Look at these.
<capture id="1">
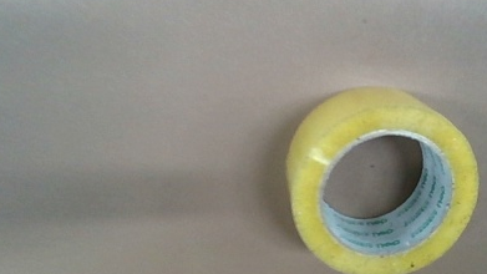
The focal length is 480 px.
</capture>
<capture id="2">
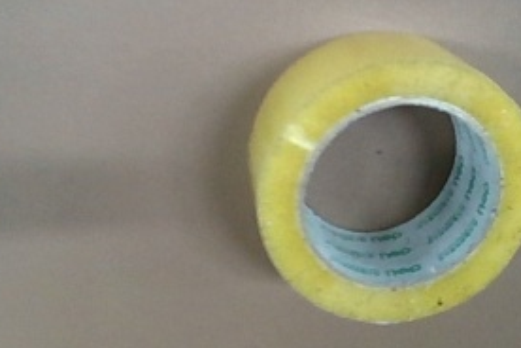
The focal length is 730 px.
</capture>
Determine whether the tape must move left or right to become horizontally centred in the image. Left.
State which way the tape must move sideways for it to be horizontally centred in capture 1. Left.
